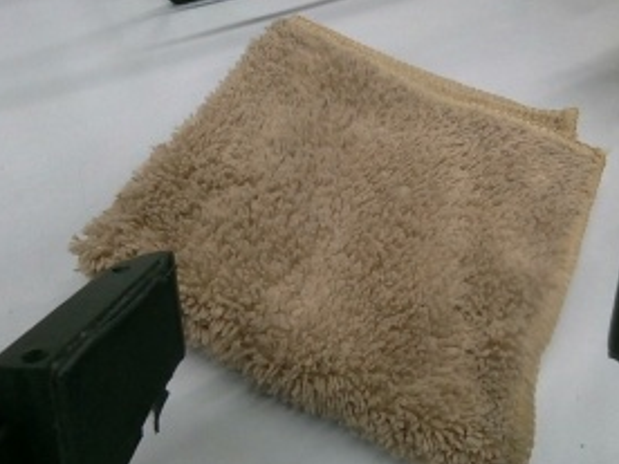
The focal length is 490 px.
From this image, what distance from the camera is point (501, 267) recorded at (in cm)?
13.5

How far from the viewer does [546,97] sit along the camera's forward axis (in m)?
0.21

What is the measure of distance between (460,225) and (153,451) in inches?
4.07

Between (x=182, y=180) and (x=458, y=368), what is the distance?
0.09m

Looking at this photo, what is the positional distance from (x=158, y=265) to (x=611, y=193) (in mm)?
170

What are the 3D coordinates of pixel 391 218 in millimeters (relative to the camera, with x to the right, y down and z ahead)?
(25, -4, 144)

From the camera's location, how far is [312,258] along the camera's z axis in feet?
0.45

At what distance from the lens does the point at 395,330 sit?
12.4 centimetres

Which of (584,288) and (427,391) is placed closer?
(427,391)

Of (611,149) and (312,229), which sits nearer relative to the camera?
(312,229)

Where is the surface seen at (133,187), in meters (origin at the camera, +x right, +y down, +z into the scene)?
(-0.049, -0.013, 0.141)

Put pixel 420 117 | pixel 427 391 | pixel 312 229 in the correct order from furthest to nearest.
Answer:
1. pixel 420 117
2. pixel 312 229
3. pixel 427 391

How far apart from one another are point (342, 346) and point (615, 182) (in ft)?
0.45

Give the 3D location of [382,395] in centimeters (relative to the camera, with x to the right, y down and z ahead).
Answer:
(1.8, 3.9, 11.5)

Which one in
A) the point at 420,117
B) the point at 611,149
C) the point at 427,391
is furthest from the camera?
the point at 611,149

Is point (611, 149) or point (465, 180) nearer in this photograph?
point (465, 180)

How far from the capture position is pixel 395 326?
0.12 metres

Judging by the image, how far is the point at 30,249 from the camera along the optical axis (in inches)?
5.92

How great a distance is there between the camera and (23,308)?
0.459ft

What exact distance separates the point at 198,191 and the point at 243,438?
0.07 metres

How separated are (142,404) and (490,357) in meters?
0.08

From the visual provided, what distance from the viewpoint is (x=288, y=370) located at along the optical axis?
12.3cm

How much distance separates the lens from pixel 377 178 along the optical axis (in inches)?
6.01
